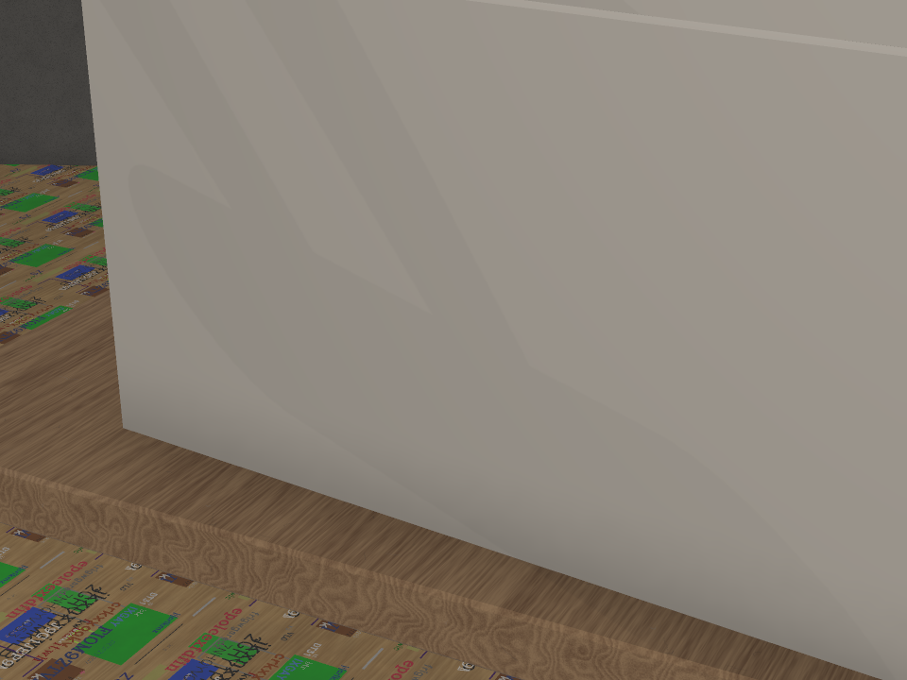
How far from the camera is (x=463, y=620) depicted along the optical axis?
60.4 centimetres

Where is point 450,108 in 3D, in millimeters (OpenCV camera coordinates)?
(-1, -84, 571)

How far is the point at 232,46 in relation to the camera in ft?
2.026

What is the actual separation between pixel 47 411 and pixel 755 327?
37.0cm

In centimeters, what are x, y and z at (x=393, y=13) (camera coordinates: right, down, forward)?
(-2.2, -11.9, 57.0)

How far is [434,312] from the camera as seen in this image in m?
0.608

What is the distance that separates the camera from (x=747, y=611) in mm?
575

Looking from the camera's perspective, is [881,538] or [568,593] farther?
[568,593]

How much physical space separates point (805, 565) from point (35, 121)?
3.205 m

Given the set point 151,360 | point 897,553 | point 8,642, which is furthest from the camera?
point 8,642

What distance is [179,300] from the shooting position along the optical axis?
68.4 cm

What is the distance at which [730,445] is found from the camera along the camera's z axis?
55.4 cm

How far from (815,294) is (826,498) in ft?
0.243

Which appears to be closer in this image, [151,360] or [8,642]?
[151,360]

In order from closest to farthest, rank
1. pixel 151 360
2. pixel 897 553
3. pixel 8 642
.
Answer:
pixel 897 553 < pixel 151 360 < pixel 8 642

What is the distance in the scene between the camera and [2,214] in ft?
10.654

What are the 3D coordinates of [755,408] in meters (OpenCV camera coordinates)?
(0.105, 0.024, 0.544)

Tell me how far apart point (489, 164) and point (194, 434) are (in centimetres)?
21.8

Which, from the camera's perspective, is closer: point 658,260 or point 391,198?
point 658,260

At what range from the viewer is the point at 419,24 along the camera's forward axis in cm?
56.6

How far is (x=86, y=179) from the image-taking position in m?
3.462

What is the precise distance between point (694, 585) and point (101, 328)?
1.289 ft
